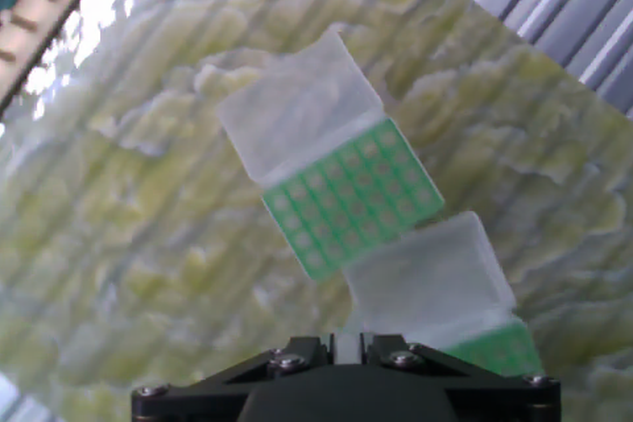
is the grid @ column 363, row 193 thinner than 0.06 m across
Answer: no
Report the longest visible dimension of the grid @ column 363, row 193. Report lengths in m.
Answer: About 0.122 m.
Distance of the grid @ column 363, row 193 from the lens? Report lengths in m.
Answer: Maybe 0.480 m.
